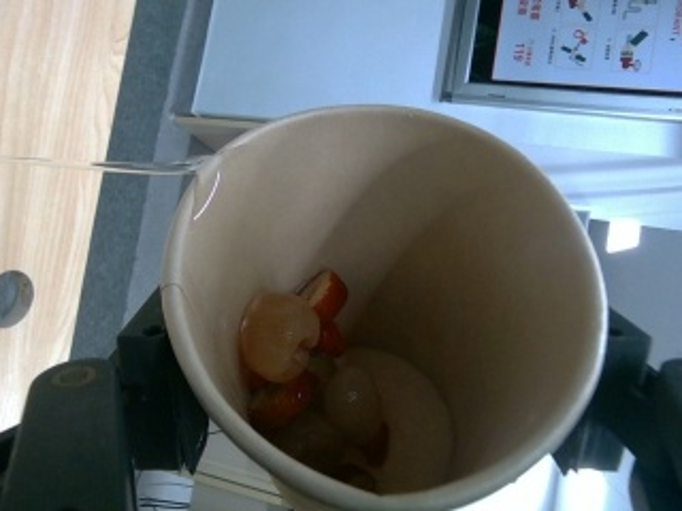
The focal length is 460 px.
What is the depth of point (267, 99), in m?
1.559
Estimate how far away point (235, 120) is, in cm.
158.6
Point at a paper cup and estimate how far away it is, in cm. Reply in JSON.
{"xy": [376, 192], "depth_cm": 11.6}
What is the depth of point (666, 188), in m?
1.447
